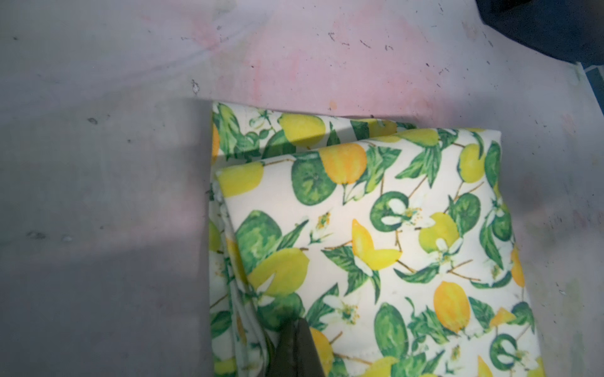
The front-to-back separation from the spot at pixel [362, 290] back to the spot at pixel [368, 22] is 6.8 centimetres.
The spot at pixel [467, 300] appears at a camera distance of 12.1 centimetres.
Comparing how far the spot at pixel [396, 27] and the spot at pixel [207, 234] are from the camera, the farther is the spot at pixel [396, 27].
